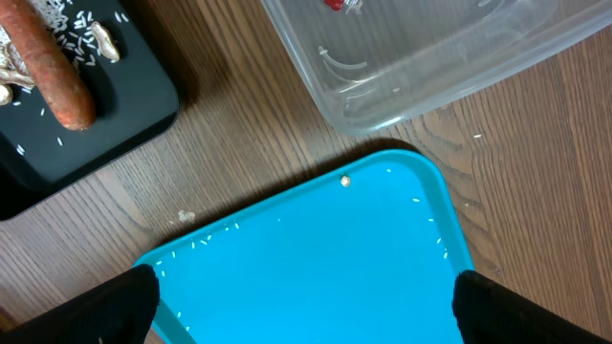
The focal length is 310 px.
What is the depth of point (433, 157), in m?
0.27
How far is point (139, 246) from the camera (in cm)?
28.7
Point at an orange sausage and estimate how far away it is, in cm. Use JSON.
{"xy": [64, 92], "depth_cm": 21.6}
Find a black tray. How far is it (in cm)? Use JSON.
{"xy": [130, 86], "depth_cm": 23.9}
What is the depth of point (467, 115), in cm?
25.9
